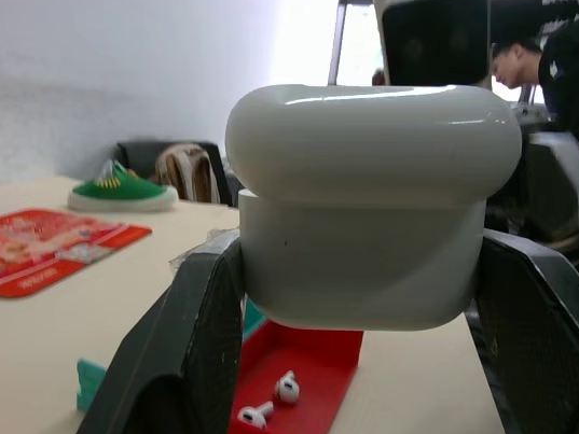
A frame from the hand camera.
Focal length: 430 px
> Of pixel column 451, row 187 and pixel column 218, row 175, which lies nearer to the camera?
Options: pixel column 451, row 187 | pixel column 218, row 175
pixel column 451, row 187
> What is the distance between the camera and pixel column 32, row 234?
Options: 57 cm | 100 cm
57 cm
> What's the length of the vector from pixel column 478, row 265 to pixel column 32, row 234?
Options: 42 cm | 90 cm | 61 cm | 29 cm
61 cm
> How far is pixel column 348, row 212 from me, looking through this camera?
Options: 80 cm | 18 cm | 38 cm | 8 cm
8 cm
> What depth would a depth sensor at the camera report for pixel column 481, row 213?
Options: 4 cm | 16 cm | 2 cm | 8 cm
8 cm
